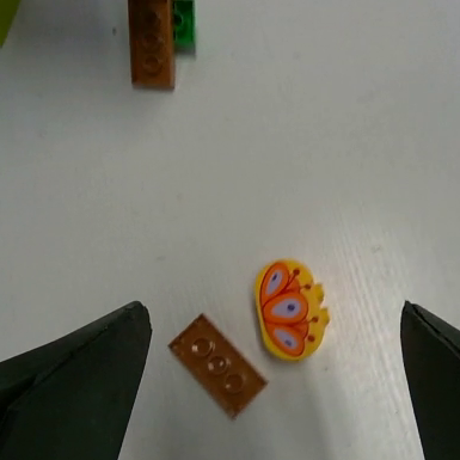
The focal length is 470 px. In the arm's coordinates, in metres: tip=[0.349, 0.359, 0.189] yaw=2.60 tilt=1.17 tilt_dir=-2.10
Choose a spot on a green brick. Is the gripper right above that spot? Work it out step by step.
Green brick: pixel (183, 7)
Going straight down, the gripper lands at: (287, 354)
Offset right in the image ≈ -0.082 m
Offset up in the image ≈ 0.255 m
Image right, in the arm's axes = (cos(yaw), sin(yaw)) = (cos(2.60), sin(2.60)) = (-0.857, 0.516)
Image up, in the arm's axes = (-sin(yaw), cos(yaw)) = (-0.516, -0.857)
Move = offset right × image right + offset up × image up = -0.082 × (-0.857, 0.516) + 0.255 × (-0.516, -0.857) = (-0.061, -0.261) m
New position = tip + move = (0.349, 0.359) + (-0.061, -0.261) = (0.288, 0.098) m
Length of the move = √((-0.061)² + (-0.261)²) = 0.268 m
Lined up (within 0.02 m)? 0.268 ≥ 0.02, so no
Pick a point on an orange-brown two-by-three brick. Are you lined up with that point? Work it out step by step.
Orange-brown two-by-three brick: pixel (152, 34)
Going straight down, the gripper lands at: (287, 354)
Offset right in the image ≈ -0.105 m
Offset up in the image ≈ 0.234 m
Image right, in the arm's axes = (cos(yaw), sin(yaw)) = (cos(2.60), sin(2.60)) = (-0.857, 0.516)
Image up, in the arm's axes = (-sin(yaw), cos(yaw)) = (-0.516, -0.857)
Move = offset right × image right + offset up × image up = -0.105 × (-0.857, 0.516) + 0.234 × (-0.516, -0.857) = (-0.031, -0.255) m
New position = tip + move = (0.349, 0.359) + (-0.031, -0.255) = (0.318, 0.104) m
Length of the move = √((-0.031)² + (-0.255)²) = 0.257 m
Lined up (within 0.02 m)? 0.257 ≥ 0.02, so no
